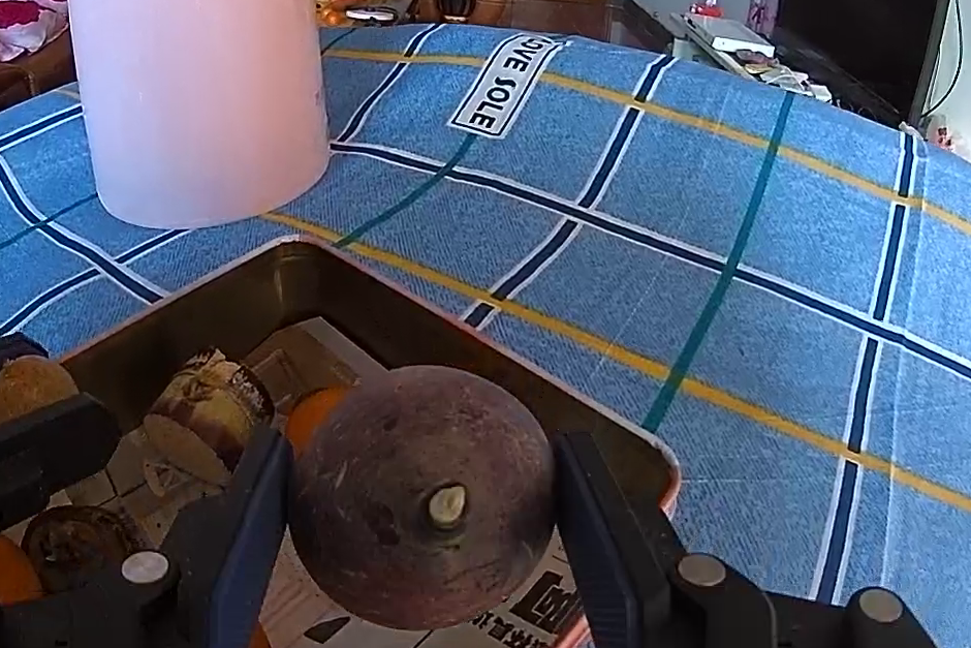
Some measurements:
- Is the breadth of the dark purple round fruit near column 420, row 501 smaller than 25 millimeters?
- no
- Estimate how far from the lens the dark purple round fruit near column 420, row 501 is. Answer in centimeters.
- about 9.5 centimeters
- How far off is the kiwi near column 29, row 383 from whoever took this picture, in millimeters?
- about 121 millimeters
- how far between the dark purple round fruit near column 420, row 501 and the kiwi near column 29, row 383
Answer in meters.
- about 0.092 meters
